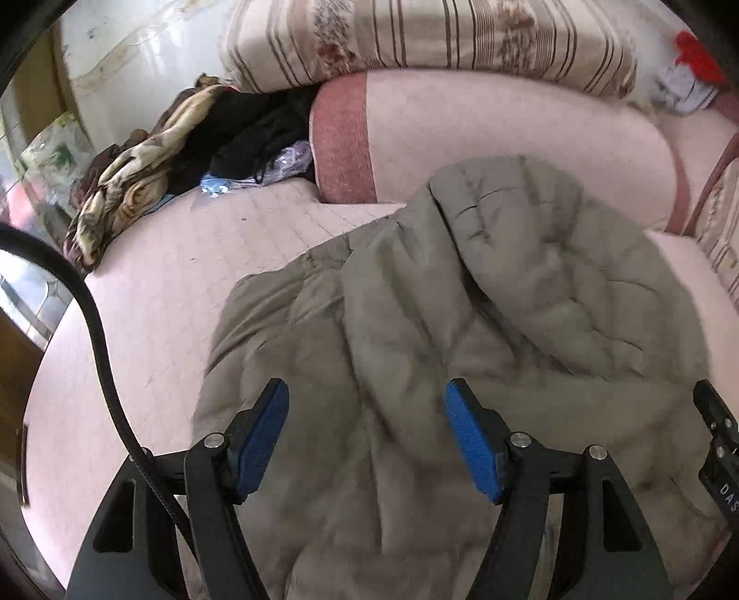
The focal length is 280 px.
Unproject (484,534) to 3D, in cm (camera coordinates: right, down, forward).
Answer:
(6.0, 11.6, 10.2)

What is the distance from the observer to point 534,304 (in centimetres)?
13.5

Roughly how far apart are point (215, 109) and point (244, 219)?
313 mm

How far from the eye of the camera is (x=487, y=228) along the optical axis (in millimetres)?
150

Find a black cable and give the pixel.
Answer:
[102, 345]

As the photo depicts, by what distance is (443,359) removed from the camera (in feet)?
0.452

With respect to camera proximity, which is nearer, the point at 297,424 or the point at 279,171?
the point at 297,424

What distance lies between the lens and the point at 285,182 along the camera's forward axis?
457mm

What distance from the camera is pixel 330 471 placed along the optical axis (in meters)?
0.119

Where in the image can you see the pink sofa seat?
[161,286]

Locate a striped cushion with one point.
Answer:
[416,42]

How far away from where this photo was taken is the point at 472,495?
111mm

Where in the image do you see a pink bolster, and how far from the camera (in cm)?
(485, 139), 33.6 cm

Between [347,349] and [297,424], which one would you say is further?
[347,349]

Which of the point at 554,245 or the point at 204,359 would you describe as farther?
the point at 204,359

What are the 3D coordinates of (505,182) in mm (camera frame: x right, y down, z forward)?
(89, -81, 155)

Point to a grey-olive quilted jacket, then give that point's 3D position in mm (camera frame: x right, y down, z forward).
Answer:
(463, 324), at (50, 8, 145)

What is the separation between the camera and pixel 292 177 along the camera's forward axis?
1.542 feet

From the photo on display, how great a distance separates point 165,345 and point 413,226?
294 mm

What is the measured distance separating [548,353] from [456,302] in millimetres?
63

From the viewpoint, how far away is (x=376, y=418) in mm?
137

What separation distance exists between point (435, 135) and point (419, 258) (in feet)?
0.972
